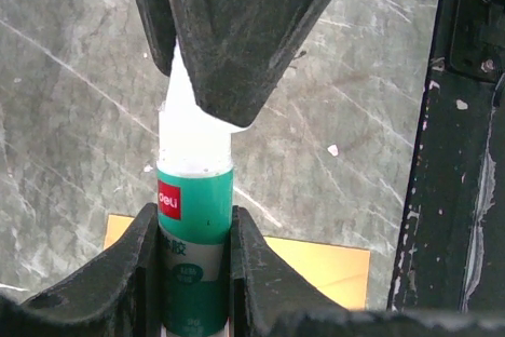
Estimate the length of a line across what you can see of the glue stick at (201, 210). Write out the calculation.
Actual size ≈ 1.8 cm
Edges: (159, 209), (231, 211)
Size in the image = √((231 - 159)² + (211 - 209)²) = 72 px
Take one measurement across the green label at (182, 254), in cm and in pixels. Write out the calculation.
Actual size ≈ 1.4 cm
Edges: (160, 254), (224, 254)
Size in the image = 224 - 160 = 64 px
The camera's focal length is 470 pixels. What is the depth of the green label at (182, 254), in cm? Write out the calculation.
Depth = focal length · actual size / size in the image = 470 · 1.4 / 64 = 10.3 cm
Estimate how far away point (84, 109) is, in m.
0.390
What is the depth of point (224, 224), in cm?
11.7
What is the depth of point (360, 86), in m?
0.420
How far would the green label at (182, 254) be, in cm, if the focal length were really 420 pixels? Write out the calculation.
Depth = focal length · actual size / size in the image = 420 · 1.4 / 64 = 9.2 cm
